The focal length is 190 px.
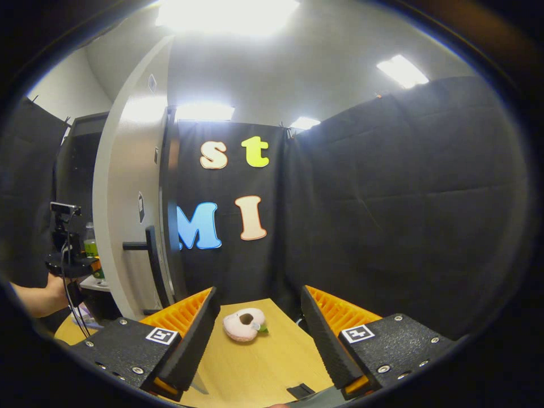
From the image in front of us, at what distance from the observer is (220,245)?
93.3cm

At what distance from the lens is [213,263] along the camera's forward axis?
88.5 cm

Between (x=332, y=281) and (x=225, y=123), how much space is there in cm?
140.7

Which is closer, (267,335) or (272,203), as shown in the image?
(267,335)

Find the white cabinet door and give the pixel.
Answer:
(125,215)

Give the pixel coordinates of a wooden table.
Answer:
[258,368]

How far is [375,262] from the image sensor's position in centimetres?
70.0

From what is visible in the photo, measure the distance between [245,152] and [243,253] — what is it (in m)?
0.768

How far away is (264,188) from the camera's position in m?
1.163

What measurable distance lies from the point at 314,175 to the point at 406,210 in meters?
0.592

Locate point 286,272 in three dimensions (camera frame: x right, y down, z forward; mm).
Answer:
(95, 480, 1058)

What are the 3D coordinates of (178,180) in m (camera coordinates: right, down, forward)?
(-0.541, -0.159, 0.955)

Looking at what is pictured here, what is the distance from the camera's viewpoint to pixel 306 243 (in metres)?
1.029

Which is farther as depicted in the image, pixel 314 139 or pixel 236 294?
pixel 314 139

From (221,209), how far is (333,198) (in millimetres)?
623

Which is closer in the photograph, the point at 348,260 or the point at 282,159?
the point at 348,260

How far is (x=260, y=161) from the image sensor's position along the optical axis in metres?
1.232

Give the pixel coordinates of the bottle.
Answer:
(90,245)

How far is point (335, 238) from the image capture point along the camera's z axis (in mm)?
894

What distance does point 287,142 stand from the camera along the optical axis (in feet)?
4.489
